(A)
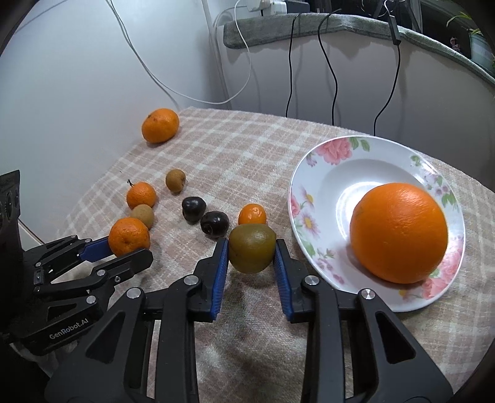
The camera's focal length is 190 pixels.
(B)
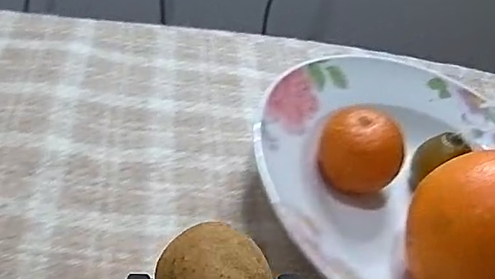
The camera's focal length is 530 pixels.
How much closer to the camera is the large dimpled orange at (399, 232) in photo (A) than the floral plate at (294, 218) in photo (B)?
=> 10.5 cm.
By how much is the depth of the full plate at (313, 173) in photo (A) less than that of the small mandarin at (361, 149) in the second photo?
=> 5.6 cm.
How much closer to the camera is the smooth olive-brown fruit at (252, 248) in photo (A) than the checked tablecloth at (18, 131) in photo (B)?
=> 12.2 cm.
